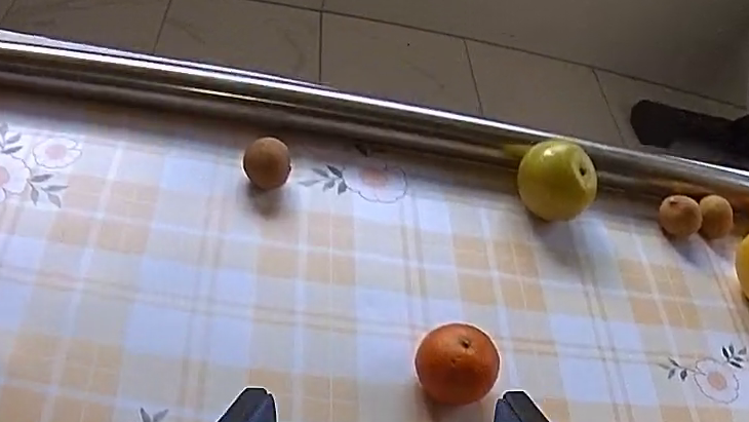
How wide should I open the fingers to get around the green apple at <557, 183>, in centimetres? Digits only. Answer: 4.7
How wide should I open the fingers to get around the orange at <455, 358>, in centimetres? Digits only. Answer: 3.7
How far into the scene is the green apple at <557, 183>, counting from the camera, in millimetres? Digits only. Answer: 430
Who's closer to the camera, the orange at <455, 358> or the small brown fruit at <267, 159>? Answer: orange
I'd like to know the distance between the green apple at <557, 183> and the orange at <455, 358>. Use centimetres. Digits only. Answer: 14.7
